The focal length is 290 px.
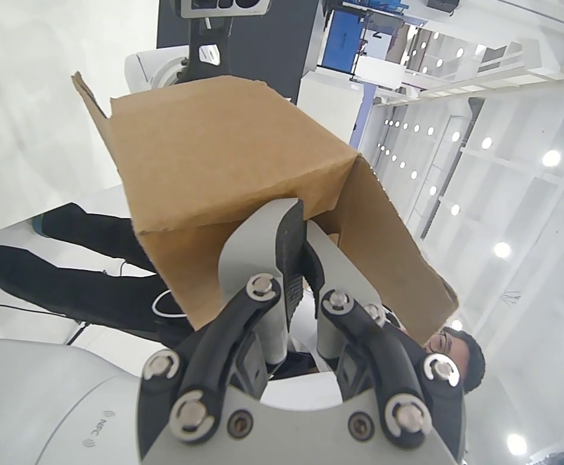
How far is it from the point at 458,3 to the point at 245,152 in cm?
689.8

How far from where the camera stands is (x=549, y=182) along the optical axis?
385.9 cm

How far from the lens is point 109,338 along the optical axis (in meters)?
1.72

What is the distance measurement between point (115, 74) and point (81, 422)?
52.1 centimetres

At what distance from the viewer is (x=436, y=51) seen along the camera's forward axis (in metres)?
6.17

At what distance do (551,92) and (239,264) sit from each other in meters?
6.49

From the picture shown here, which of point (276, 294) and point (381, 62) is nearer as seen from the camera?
point (276, 294)

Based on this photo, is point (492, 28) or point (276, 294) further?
point (492, 28)

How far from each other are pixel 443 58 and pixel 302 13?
7135 mm

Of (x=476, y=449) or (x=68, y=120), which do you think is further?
(x=476, y=449)

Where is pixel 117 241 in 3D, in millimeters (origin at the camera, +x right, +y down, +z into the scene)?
(-597, 33, 1055)

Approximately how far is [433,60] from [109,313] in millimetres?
8005

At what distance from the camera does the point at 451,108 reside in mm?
6188

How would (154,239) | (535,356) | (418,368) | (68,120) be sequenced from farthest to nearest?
(535,356) > (68,120) > (154,239) > (418,368)

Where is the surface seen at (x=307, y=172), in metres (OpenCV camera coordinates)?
(0.011, -0.024, 0.115)

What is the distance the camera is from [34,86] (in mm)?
370

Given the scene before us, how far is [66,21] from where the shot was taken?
37.9cm

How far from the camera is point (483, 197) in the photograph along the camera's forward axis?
4996 mm

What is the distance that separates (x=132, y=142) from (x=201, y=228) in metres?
0.06

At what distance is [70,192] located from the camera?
1.573 feet

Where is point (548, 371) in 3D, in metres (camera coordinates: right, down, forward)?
(3.113, 1.643, 2.982)

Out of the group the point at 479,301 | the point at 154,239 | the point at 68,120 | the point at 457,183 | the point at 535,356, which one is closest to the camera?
the point at 154,239

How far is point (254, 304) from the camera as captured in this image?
0.272 ft
